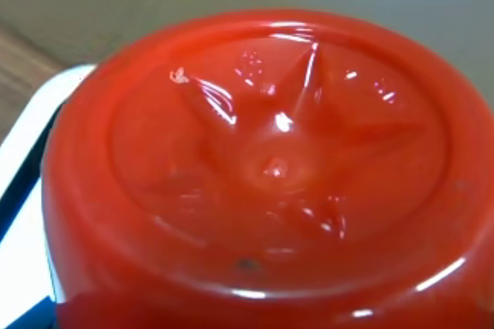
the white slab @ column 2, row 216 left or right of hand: Left
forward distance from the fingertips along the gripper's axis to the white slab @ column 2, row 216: 44 millimeters
